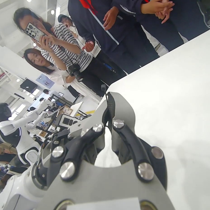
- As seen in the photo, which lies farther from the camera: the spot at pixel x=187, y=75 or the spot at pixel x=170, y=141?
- the spot at pixel x=187, y=75
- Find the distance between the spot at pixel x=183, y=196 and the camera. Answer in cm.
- 14.3cm
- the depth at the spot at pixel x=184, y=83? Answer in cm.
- 23.4cm
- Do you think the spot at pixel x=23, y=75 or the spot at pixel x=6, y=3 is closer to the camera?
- the spot at pixel x=6, y=3
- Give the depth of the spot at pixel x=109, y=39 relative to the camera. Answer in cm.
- 77.5cm
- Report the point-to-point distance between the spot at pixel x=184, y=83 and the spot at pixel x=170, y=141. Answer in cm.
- 15.3cm
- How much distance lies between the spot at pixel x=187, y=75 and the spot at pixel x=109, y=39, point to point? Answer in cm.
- 72.4cm
